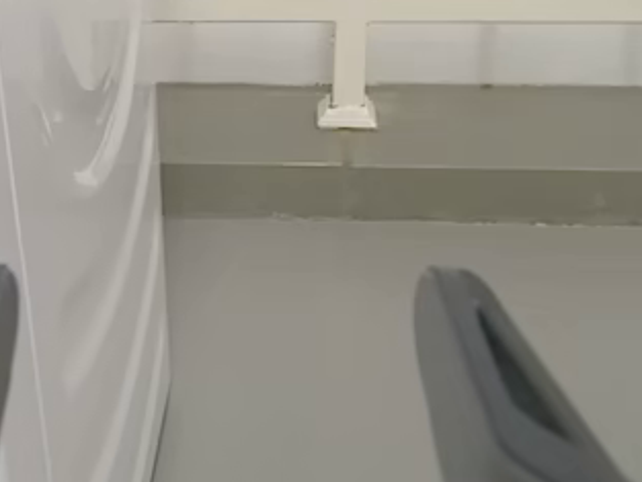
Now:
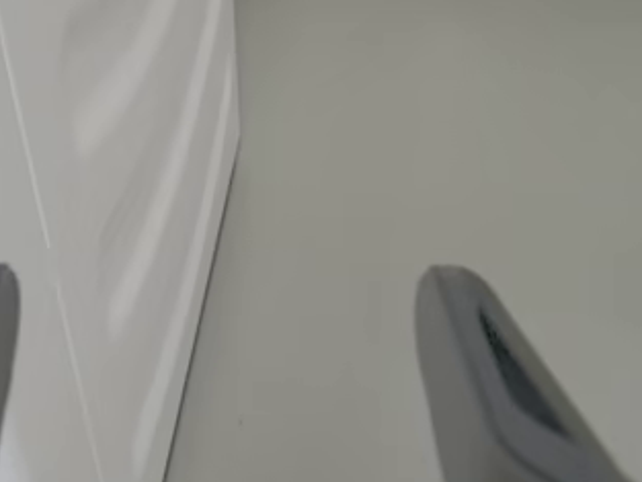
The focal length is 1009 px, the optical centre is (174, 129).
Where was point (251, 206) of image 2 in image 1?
[180, 444]
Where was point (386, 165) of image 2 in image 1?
[293, 408]
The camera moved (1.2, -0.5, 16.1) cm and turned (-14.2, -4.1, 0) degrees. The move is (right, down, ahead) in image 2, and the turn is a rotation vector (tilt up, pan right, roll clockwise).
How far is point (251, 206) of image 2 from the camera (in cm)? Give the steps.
Match in image 1: (180, 444)
Lens distortion: small
With the camera's turn undone = (180, 444) rotated by (14.2, 4.1, 0) degrees = (251, 185)
Shift in y = 185 - 206 = -21 px
Pixels from centre = 185 - 129 = 56 px
Depth = (focal length * move down - pixels from centre * move ahead) / shift = (1009 * (-0.5) - 56 * 16.1) / (-21) = (-504.5 - 901.6) / (-21) = -1406.1 / (-21) = 67.0 cm
